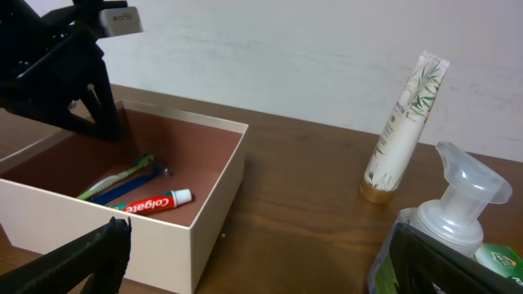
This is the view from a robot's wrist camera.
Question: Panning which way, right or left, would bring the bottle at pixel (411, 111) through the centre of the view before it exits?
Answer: right

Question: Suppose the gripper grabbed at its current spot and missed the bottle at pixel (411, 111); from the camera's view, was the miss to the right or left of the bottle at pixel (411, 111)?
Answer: left

